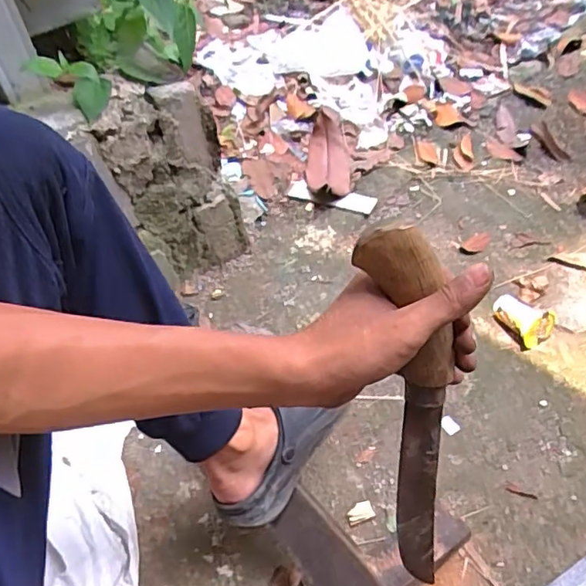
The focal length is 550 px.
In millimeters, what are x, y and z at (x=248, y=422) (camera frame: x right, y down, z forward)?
(-52, 153, 633)

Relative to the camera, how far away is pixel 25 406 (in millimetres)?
311

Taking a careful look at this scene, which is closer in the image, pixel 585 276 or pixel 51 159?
pixel 51 159

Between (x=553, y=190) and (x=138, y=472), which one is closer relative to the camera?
(x=138, y=472)

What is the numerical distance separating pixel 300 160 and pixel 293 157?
0.077 ft

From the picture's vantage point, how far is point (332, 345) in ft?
1.06

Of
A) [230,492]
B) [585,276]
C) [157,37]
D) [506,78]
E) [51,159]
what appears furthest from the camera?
[506,78]

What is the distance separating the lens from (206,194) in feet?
3.63

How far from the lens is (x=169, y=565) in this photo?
758 millimetres

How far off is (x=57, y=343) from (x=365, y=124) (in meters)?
1.33

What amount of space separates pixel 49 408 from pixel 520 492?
0.73 m

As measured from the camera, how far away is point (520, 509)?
787 mm

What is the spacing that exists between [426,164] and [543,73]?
1.917 ft

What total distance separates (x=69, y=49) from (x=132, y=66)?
10.5cm

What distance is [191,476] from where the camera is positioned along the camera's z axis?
85.1 cm

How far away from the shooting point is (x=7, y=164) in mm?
371

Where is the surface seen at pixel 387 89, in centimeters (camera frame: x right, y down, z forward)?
(26.7, -56.8, 159.6)

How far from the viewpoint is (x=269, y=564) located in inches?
29.43

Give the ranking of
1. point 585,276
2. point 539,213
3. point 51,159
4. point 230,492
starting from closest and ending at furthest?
1. point 51,159
2. point 230,492
3. point 585,276
4. point 539,213

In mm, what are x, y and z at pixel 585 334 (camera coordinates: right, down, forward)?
(537, 78, 1003)

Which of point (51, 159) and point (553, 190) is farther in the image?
point (553, 190)

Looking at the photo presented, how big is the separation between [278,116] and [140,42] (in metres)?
0.47

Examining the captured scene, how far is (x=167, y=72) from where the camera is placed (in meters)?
1.03
